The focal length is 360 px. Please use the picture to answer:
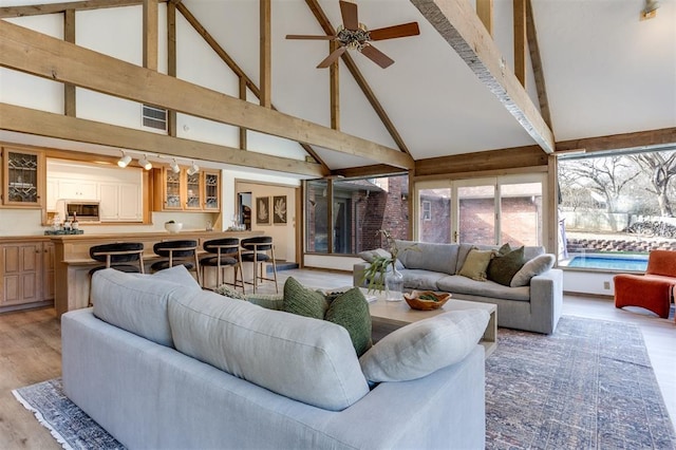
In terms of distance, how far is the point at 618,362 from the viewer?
9.67 ft

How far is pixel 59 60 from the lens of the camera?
266 centimetres

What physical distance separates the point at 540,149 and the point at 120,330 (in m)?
6.14

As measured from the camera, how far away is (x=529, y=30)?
4301mm

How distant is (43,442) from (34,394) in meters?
0.67

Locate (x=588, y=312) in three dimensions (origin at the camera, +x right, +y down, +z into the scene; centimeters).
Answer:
(319, 111, 461)

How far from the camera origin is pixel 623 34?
401 cm

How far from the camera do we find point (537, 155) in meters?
5.87

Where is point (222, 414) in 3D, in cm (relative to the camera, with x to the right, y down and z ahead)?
(-40, 66, 126)

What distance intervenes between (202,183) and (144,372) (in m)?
6.04

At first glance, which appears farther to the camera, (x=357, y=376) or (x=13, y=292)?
(x=13, y=292)

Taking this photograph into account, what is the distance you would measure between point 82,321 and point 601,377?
353cm

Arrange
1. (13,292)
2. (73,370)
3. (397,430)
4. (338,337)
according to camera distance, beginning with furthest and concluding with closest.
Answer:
(13,292) > (73,370) > (338,337) > (397,430)

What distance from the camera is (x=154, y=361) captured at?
5.12 feet

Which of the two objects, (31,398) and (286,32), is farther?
(286,32)

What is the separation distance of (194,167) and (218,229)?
1.63 meters

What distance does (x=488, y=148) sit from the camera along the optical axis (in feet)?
20.7

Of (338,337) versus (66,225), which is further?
(66,225)

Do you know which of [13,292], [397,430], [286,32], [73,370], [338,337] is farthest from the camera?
[286,32]

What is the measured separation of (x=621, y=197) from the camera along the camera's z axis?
5.40 metres

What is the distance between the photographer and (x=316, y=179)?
8.80 m

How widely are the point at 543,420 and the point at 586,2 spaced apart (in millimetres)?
4186

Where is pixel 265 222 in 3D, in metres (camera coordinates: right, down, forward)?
(-1.96, -0.07, 9.80)
